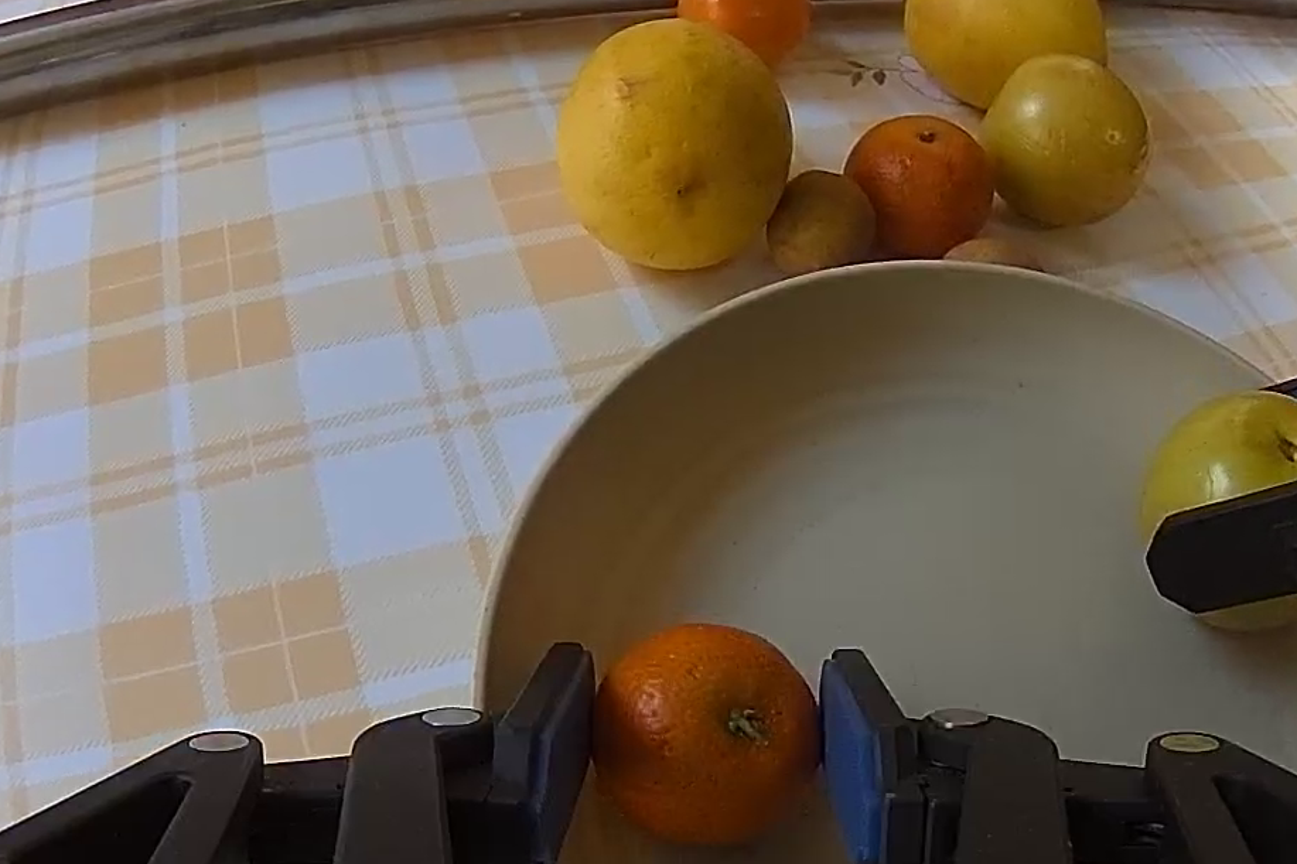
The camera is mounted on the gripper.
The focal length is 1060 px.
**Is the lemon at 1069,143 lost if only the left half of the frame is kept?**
yes

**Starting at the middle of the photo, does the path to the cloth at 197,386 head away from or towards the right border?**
away from

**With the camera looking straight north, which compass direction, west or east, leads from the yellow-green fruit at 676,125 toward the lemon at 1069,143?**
east

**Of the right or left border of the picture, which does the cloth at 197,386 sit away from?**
right

